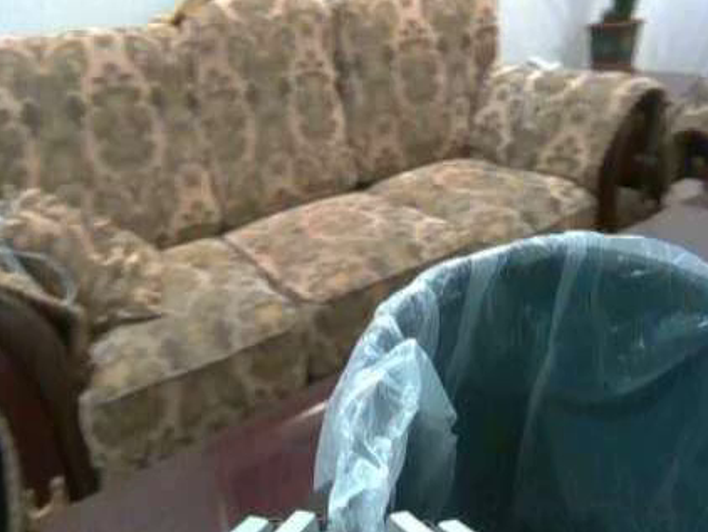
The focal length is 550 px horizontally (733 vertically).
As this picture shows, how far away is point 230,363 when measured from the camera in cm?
128.0

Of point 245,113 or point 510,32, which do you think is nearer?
point 245,113

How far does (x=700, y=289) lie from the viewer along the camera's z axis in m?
0.27

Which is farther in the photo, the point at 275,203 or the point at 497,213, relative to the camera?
the point at 275,203

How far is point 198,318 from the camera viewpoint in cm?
133.1

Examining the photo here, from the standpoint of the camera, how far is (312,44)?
2.02 meters

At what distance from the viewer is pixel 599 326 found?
0.945 ft

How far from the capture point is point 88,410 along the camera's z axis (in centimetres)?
115.1

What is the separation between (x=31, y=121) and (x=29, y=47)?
0.16 m

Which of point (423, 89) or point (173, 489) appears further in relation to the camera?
point (423, 89)

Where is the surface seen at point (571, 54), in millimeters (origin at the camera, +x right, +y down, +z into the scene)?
(1199, -875, 3193)

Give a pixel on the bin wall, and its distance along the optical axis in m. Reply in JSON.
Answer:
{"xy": [611, 420], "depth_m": 0.295}

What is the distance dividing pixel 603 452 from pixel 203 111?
1.73 metres

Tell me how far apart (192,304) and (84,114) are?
62.6cm

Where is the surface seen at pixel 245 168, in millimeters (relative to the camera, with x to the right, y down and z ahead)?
(-380, -253, 1897)

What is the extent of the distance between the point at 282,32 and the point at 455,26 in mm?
753

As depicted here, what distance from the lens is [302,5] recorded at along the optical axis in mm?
2005

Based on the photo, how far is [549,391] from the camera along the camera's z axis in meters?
0.30
